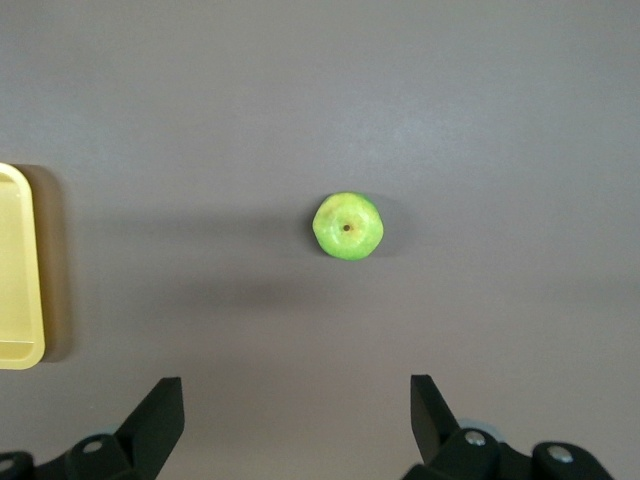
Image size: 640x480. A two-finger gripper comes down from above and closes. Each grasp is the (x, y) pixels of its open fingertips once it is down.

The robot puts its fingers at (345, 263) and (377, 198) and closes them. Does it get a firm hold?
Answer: Yes

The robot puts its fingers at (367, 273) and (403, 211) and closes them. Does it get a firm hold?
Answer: No

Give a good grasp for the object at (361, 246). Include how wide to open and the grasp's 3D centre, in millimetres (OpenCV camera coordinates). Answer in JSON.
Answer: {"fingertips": [[308, 232], [386, 217]], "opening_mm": 90, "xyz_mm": [28, -19, 440]}

